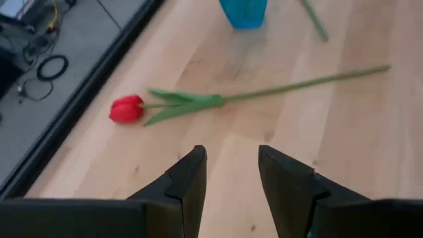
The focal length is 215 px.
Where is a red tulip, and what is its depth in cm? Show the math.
Pixel: (127, 109)
Edge pixels: (109, 109), (142, 109)
Size in pixels = 142 - 109 = 33 px
Actual size ≈ 4.1 cm
Distance from the camera = focal length · actual size / size in pixels = 215 · 4.1 / 33 = 26.7 cm
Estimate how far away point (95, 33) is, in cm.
183.6
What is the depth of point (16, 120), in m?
1.572
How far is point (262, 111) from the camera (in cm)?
24.1
